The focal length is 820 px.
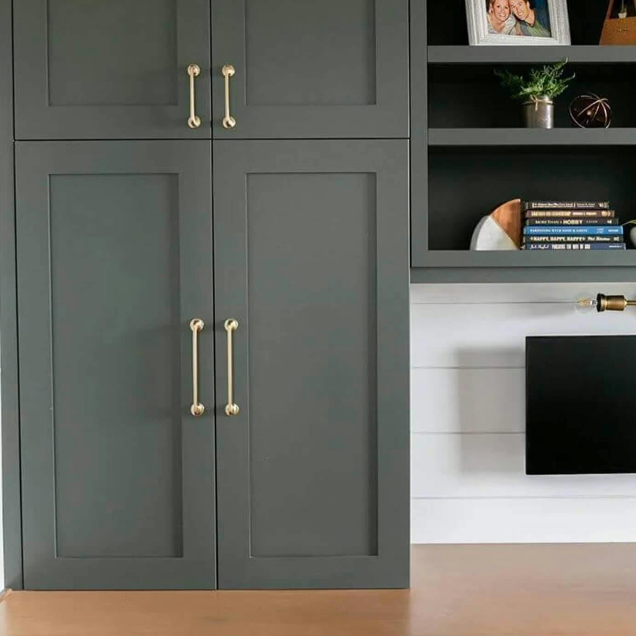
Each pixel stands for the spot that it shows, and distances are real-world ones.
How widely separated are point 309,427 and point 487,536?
714mm

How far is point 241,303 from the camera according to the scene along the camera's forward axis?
1956 mm

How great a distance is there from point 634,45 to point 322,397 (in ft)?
3.73

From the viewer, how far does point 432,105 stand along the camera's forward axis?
2.25 meters

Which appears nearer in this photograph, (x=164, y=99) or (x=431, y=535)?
(x=164, y=99)

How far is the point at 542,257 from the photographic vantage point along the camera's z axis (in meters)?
1.96

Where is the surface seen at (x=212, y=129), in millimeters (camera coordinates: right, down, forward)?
(-245, -441, 1927)

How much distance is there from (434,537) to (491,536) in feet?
0.53

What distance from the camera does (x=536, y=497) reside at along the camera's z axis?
2.32 m

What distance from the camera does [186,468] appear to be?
198cm

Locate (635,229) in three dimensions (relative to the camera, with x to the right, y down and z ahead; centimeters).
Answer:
(80, -22, 204)

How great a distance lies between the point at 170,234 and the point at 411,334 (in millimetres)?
755

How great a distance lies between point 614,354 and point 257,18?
4.15 feet

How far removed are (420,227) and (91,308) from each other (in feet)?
2.62

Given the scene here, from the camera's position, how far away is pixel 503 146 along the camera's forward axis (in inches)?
79.9

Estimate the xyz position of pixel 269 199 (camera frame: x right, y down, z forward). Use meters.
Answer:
(-0.11, -0.28, 1.94)

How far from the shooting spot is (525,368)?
2.25 meters

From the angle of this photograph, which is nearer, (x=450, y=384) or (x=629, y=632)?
(x=629, y=632)

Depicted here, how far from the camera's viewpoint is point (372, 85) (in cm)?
192

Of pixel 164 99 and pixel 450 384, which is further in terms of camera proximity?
pixel 450 384

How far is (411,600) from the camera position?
192 centimetres
